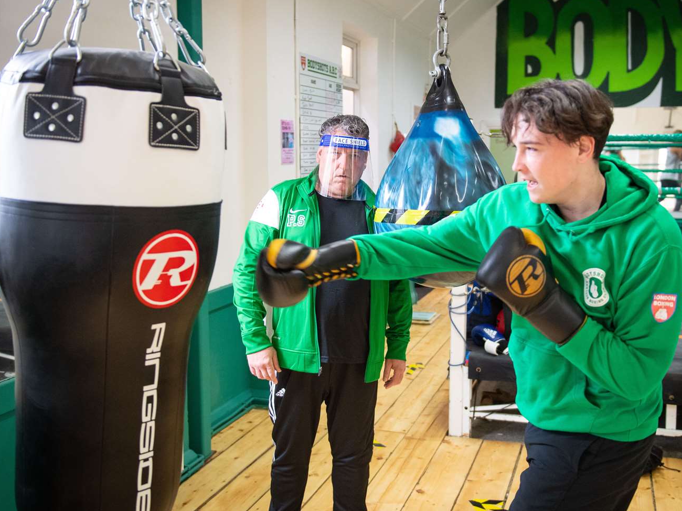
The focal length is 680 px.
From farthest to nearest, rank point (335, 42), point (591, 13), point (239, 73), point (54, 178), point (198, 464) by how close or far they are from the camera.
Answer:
point (591, 13), point (335, 42), point (239, 73), point (198, 464), point (54, 178)

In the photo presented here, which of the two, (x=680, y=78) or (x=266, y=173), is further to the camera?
(x=680, y=78)

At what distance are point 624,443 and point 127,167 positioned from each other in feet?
3.57

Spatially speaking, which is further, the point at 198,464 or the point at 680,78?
the point at 680,78

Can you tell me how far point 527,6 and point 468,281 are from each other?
735 cm

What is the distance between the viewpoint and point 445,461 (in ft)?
10.2

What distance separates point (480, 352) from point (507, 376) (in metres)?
0.18

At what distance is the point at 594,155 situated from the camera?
132cm

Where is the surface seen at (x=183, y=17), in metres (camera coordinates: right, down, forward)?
(-0.66, -1.01, 2.91)

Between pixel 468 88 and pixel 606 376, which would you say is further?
pixel 468 88

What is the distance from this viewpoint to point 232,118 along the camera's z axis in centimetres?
355

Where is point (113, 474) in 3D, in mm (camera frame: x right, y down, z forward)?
(-408, 393, 1250)

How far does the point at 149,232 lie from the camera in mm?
1171

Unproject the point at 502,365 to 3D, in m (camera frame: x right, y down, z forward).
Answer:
(0.78, 0.53, 3.28)

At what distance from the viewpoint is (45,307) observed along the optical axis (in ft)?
3.84

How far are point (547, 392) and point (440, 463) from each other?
6.07 ft

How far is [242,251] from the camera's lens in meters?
2.17

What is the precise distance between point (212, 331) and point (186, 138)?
2345 millimetres

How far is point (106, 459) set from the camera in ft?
4.07

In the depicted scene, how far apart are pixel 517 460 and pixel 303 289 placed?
215 centimetres

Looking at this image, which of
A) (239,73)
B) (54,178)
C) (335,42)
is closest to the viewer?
(54,178)

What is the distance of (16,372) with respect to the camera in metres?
1.24

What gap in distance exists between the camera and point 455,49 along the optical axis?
8.37 m
